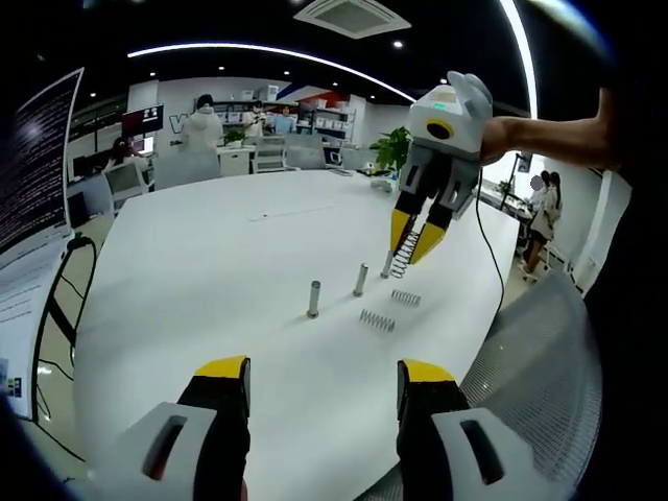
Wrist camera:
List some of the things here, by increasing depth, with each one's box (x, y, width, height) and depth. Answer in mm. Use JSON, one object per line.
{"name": "metal cylindrical pin", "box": [307, 281, 13, 37], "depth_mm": 300}
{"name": "metal cylindrical pin", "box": [353, 263, 15, 34], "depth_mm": 352}
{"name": "green potted plant", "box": [369, 126, 42, 50], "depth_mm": 820}
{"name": "white office chair", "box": [153, 150, 68, 40], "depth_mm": 940}
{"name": "white office chair", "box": [282, 134, 44, 36], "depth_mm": 2172}
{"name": "white office chair", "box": [244, 136, 44, 37], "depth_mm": 2816}
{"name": "green potted plant", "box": [224, 128, 21, 19], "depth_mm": 2975}

